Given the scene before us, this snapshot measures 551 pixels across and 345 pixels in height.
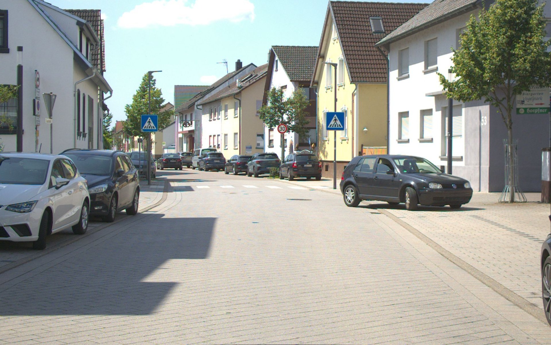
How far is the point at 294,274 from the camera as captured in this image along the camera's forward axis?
12.3 meters

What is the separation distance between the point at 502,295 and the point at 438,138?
3122 centimetres

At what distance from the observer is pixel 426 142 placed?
42938 millimetres

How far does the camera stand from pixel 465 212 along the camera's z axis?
2438 centimetres

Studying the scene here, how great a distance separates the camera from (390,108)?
52158mm

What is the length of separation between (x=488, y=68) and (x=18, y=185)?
53.8ft

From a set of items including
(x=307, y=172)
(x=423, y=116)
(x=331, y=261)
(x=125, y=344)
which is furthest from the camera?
(x=307, y=172)

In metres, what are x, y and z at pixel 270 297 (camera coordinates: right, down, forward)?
(-0.03, 1.32, 10.21)

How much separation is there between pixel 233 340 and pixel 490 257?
25.1 ft

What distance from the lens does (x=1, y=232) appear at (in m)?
14.5

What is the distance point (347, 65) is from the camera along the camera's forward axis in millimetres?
55083

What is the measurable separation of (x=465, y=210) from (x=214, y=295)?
16079 millimetres

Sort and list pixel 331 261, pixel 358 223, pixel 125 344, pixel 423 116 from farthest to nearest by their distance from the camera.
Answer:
pixel 423 116, pixel 358 223, pixel 331 261, pixel 125 344

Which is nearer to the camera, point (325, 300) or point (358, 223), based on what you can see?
point (325, 300)

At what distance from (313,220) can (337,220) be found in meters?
0.59

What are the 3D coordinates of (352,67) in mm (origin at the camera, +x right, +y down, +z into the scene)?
(4341, -5518, 54053)

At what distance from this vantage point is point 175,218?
22.1m

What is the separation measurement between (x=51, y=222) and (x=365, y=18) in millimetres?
42007

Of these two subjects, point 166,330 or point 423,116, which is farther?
point 423,116

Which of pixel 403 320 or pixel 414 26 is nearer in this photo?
pixel 403 320

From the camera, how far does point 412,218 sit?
22.9 meters

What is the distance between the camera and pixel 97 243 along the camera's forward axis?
16317 mm

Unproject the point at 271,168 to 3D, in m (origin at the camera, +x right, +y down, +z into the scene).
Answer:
(-0.12, -0.04, 61.90)
